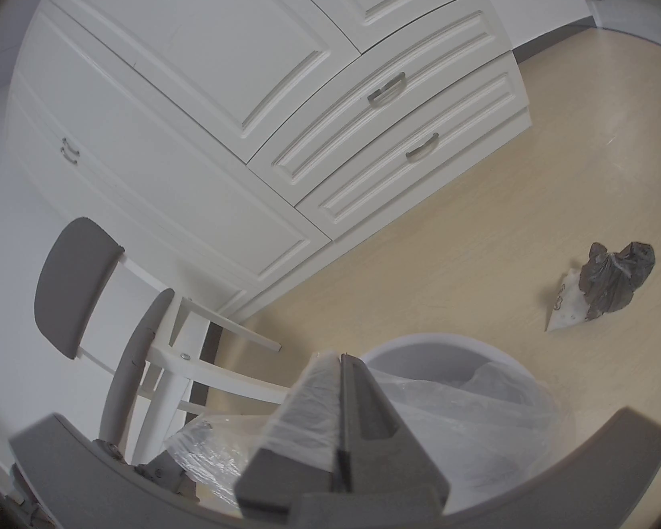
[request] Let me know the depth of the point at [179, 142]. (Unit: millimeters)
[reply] Approximately 433 mm.
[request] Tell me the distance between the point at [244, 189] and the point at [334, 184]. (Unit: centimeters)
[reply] Approximately 26.0 cm.
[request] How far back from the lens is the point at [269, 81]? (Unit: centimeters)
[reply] Approximately 36.2 cm.
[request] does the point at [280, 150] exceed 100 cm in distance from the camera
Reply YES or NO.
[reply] NO.
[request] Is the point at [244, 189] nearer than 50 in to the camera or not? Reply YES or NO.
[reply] YES.
